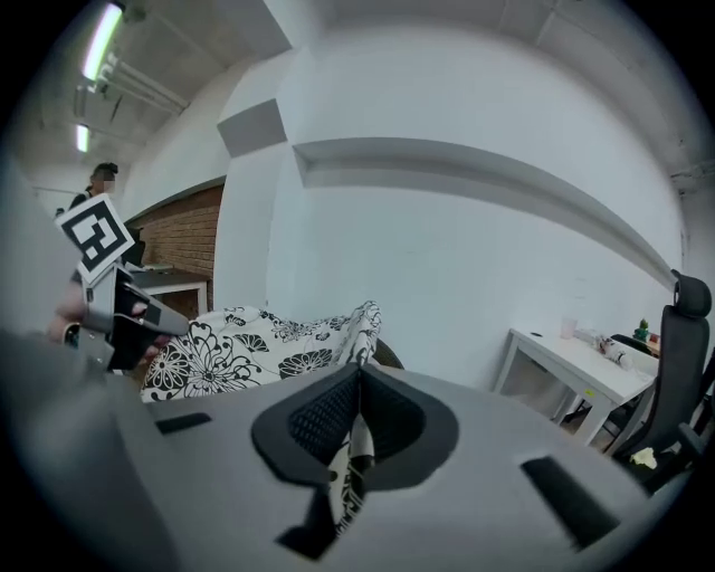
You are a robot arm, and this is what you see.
Tell which is farther away: the spot at pixel <375, 282> or the spot at pixel <398, 415>.
A. the spot at pixel <398, 415> B. the spot at pixel <375, 282>
B
Okay, the spot at pixel <507, 289> versus the spot at pixel <351, 413>: which one's closer to the camera?
A. the spot at pixel <507, 289> B. the spot at pixel <351, 413>
B
From where this photo was taken, how far away is the spot at pixel <503, 315>?
A. 0.875 m B. 0.435 m C. 0.617 m D. 1.242 m
C
What is the depth value of the spot at pixel <458, 361>?
A. 1.016 m B. 0.665 m
B
